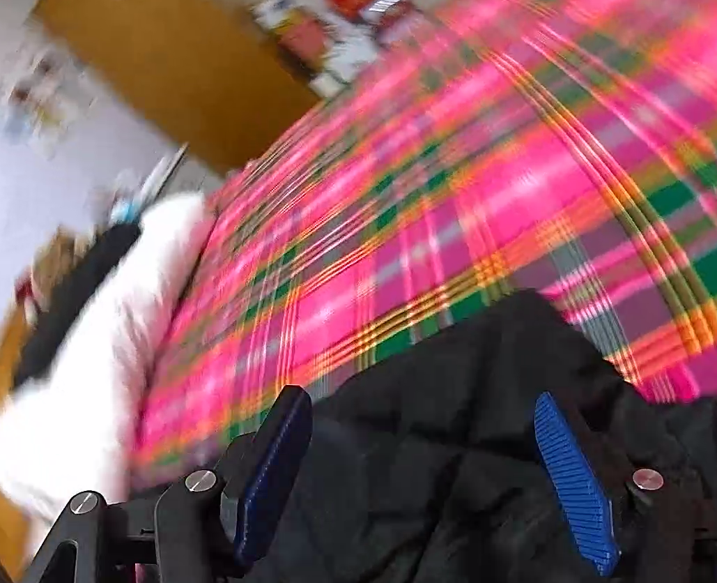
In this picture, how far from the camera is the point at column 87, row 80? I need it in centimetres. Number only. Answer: 187.6
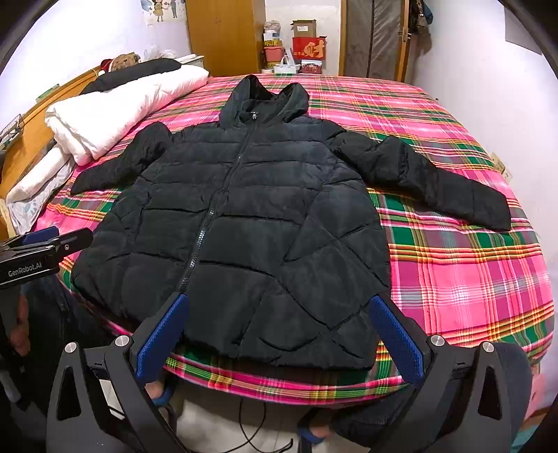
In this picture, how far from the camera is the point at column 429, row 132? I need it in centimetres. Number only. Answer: 49.7
